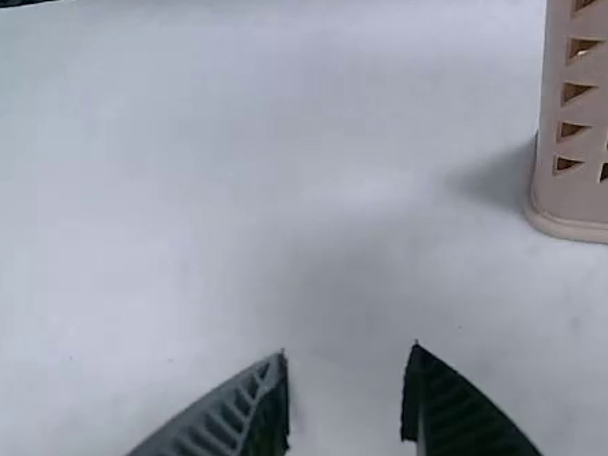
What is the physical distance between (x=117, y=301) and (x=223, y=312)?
0.140 ft

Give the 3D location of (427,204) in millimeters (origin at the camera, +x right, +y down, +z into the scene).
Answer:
(46, -9, 229)

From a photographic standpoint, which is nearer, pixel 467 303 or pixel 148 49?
pixel 467 303

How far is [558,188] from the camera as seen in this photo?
197 mm

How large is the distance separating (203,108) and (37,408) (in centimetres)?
15.4

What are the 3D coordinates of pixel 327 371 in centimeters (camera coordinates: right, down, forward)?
(0.8, 4.5, 19.5)

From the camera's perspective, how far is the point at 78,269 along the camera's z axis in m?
0.24

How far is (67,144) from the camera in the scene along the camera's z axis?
301 millimetres

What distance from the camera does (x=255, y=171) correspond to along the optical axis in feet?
0.85

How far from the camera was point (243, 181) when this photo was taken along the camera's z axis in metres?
0.26

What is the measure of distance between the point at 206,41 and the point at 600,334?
0.804 feet

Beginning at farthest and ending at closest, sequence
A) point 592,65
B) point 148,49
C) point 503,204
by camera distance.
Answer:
point 148,49, point 503,204, point 592,65

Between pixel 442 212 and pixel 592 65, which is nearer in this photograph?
pixel 592 65

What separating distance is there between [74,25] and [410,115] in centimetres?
22.5

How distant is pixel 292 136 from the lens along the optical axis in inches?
10.68

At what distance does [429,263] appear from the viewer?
21.3 cm

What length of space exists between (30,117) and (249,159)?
132 mm

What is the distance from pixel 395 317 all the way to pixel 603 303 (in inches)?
2.51

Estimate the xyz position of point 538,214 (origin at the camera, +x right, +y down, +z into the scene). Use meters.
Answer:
(0.079, -0.005, 0.210)

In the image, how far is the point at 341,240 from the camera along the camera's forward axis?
22.7 centimetres

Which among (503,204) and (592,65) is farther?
(503,204)

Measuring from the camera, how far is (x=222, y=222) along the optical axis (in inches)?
9.62

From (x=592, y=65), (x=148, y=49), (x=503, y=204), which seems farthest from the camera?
(x=148, y=49)
